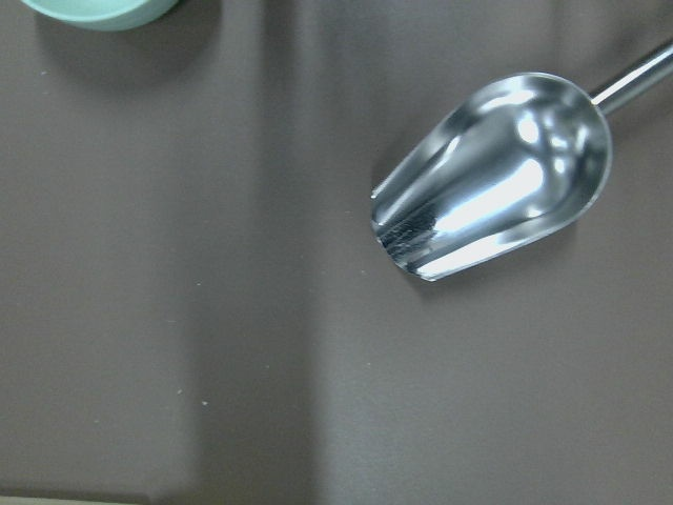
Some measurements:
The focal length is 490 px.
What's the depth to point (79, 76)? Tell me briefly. Close to 34.2 centimetres.
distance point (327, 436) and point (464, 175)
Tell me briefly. Approximately 19.6 centimetres.
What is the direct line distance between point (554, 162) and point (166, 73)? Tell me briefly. Estimated: 26.4 centimetres.
